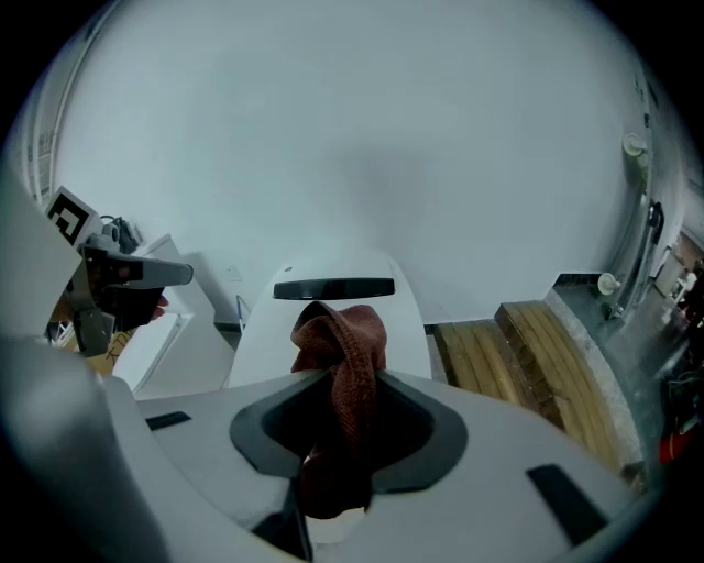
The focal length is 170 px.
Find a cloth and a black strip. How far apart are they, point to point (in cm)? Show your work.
Cloth: at (345, 343), depth ~ 9.8 cm
Black strip: at (338, 288), depth ~ 37.1 cm
Gap across the image ~ 3.9 cm
Depth gap = 37.1 - 9.8 = 27.3 cm
Straight-line distance = sqrt(gap across the image**2 + depth gap**2) = sqrt(3.9**2 + 27.3**2) = 27.6 cm
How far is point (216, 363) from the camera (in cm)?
64.8
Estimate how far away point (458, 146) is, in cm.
33.1
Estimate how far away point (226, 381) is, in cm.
70.0
